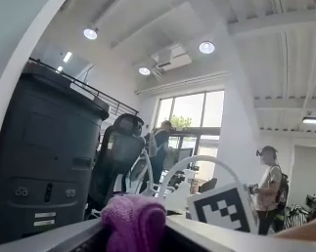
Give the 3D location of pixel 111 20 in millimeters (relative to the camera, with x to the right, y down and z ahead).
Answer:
(-1508, -3873, 4689)

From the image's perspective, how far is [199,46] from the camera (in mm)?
4843

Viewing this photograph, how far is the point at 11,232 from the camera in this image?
11.85 inches

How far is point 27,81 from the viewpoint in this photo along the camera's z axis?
15.95 inches

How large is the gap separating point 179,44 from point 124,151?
5.066m

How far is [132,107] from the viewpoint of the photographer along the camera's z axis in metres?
7.131

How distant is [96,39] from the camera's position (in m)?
5.269

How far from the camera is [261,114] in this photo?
3189mm

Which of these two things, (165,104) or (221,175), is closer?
(221,175)

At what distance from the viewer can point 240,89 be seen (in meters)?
2.461

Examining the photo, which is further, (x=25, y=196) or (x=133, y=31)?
(x=133, y=31)

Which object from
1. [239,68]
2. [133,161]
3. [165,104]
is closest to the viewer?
[133,161]

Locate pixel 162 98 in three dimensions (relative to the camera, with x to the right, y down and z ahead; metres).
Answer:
(0.239, -1.261, 6.978)

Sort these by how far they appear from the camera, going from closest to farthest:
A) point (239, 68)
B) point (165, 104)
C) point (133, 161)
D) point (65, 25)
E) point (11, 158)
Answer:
point (11, 158) → point (133, 161) → point (239, 68) → point (65, 25) → point (165, 104)

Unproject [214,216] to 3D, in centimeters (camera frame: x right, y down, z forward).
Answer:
(6.6, 9.8, 14.4)

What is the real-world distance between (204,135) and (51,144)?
541.5 centimetres

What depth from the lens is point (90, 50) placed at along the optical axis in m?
5.233

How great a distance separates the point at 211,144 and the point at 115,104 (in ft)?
14.110

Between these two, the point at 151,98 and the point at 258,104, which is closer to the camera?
the point at 258,104

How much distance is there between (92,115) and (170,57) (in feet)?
17.453

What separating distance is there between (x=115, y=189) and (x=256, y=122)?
12.691 feet

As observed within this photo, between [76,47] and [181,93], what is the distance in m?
4.622

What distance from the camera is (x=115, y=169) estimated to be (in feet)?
3.673
